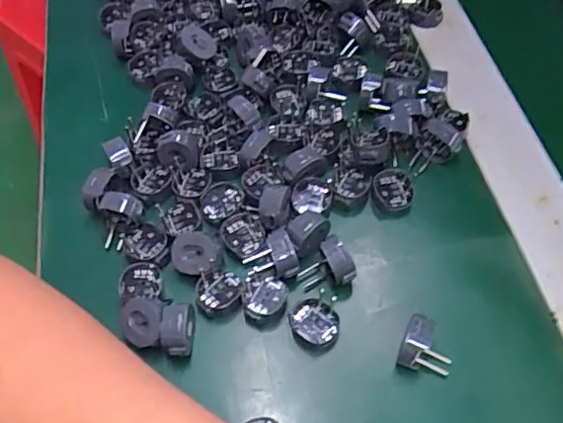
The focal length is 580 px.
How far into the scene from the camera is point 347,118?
1.358 ft

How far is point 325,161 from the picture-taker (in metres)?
0.381

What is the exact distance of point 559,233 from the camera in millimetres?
365

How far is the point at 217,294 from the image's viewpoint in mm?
343

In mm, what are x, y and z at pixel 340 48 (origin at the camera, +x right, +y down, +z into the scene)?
(46, -126, 451)

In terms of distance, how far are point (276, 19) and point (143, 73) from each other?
112 mm

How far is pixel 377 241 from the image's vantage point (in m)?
0.369

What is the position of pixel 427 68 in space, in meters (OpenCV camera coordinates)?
(0.106, -0.103, 0.421)

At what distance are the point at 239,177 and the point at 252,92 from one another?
7.0cm

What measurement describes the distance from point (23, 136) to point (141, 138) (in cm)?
116.7

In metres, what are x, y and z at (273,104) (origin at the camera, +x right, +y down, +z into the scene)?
(-0.006, -0.078, 0.425)

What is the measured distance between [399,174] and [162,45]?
0.216 meters

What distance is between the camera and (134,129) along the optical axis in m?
0.402

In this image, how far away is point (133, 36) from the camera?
1.489ft

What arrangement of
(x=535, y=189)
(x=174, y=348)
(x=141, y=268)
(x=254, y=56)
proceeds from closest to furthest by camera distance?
(x=174, y=348), (x=141, y=268), (x=535, y=189), (x=254, y=56)

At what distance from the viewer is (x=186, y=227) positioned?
36.5 centimetres

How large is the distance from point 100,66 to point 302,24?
6.44 inches

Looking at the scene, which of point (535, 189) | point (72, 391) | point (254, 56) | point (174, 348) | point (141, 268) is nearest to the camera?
point (72, 391)

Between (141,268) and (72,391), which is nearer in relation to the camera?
(72,391)

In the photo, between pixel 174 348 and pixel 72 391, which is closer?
pixel 72 391

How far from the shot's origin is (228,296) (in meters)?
0.343

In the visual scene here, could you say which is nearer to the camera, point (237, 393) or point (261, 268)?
point (237, 393)

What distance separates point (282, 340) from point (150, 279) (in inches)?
3.44
